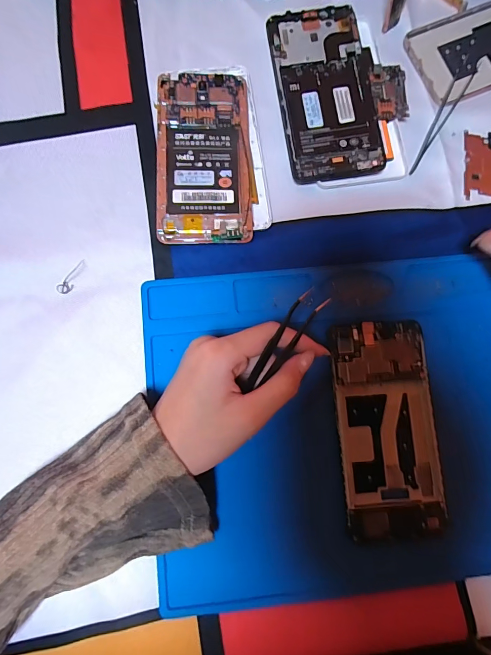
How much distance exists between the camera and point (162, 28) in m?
0.306

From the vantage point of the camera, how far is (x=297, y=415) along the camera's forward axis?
0.266m

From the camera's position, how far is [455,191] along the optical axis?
0.961ft

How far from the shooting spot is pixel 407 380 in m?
0.264

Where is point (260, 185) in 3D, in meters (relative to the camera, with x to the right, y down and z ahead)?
(0.012, -0.113, 0.285)

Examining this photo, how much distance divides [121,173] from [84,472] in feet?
0.724

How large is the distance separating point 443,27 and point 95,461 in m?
0.442

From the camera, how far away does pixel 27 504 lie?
207mm

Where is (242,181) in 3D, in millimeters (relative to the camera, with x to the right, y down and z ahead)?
(-2, -112, 275)

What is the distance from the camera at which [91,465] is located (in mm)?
212

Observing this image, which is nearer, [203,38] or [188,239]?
[188,239]

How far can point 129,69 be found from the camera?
0.298 meters

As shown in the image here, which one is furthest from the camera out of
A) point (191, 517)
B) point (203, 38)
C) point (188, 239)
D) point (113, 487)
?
point (203, 38)

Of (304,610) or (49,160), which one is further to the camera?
(49,160)

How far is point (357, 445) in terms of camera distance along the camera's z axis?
0.256m

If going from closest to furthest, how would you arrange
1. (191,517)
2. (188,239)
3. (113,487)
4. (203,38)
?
(113,487), (191,517), (188,239), (203,38)

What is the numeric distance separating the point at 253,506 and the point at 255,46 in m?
0.370

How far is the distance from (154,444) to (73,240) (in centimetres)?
17.1

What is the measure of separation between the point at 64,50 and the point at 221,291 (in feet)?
0.799

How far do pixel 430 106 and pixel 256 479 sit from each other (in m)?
0.335

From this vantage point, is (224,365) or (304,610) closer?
(224,365)

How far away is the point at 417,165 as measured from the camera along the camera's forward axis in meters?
0.294

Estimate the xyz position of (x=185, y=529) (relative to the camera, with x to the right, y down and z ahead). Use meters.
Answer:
(-0.039, 0.130, 0.231)
